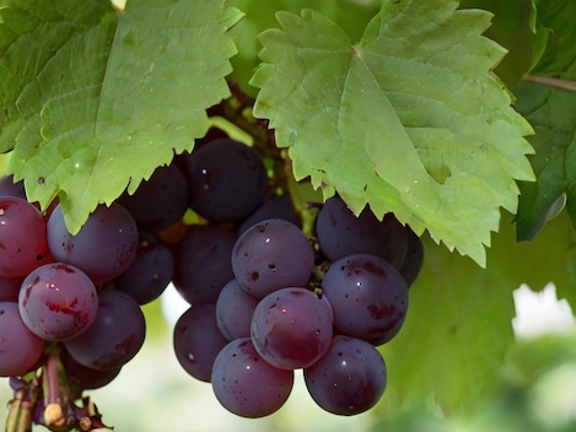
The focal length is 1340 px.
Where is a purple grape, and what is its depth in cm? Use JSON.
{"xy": [359, 233], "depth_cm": 32.3}
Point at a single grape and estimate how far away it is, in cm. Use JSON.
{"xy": [96, 242], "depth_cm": 31.6}
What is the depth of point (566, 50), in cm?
33.9
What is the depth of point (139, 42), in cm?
31.5
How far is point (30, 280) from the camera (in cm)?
31.6
